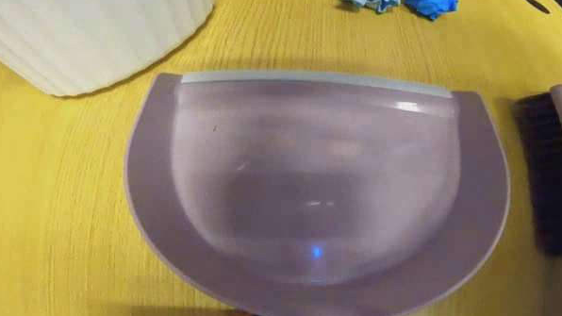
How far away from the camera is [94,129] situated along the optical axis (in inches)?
7.33

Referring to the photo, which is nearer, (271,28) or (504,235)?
(504,235)

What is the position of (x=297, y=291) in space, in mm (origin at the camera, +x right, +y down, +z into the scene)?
(7, 70, 128)

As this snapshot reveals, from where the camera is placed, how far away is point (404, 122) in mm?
169

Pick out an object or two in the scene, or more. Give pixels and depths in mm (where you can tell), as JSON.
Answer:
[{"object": "translucent grey plastic dustpan", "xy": [316, 179], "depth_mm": 161}, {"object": "yellow wood-grain bench", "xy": [19, 246]}]

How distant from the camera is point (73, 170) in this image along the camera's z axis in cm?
17.5

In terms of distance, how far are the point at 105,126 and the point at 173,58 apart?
0.243 ft

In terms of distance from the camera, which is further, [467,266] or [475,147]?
[475,147]

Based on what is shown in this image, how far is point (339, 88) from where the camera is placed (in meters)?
0.17

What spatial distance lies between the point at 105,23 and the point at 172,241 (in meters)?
0.14

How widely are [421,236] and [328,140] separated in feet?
0.26

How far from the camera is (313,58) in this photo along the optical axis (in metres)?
0.20

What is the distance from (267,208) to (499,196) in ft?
0.40

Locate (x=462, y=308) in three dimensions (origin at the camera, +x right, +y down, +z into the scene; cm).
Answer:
(10.9, 9.9, 13.5)

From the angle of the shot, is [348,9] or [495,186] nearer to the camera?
[495,186]

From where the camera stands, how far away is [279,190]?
0.16m

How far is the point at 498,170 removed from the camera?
0.13 m

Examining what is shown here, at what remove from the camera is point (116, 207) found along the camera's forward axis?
163 millimetres
